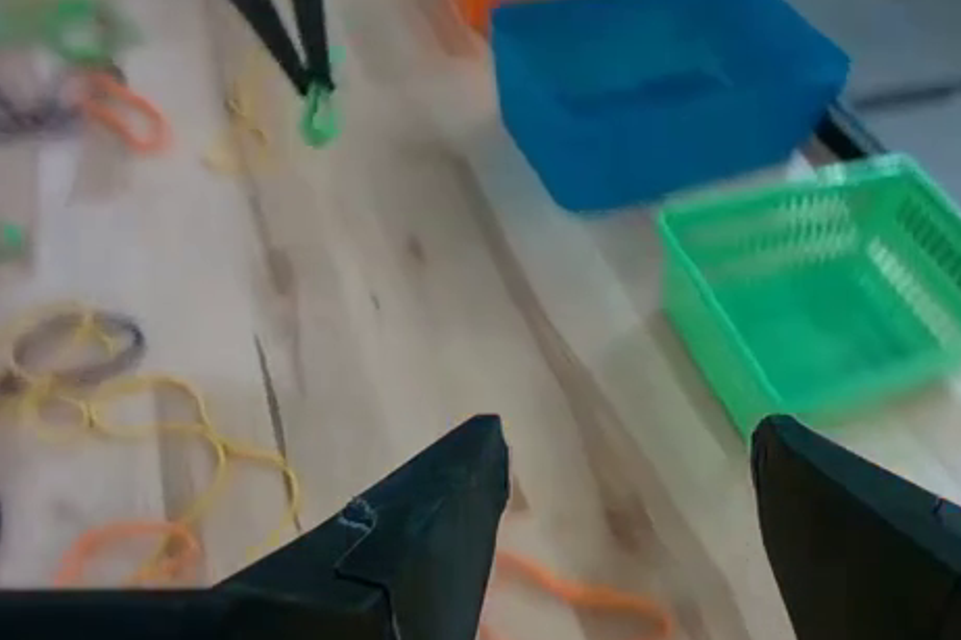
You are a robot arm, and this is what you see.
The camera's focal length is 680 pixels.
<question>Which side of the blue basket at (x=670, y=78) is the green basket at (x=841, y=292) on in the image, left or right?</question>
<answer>right</answer>
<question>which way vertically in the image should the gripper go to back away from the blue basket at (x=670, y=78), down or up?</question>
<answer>down</answer>
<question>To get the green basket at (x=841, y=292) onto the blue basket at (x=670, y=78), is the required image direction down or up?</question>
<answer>up</answer>
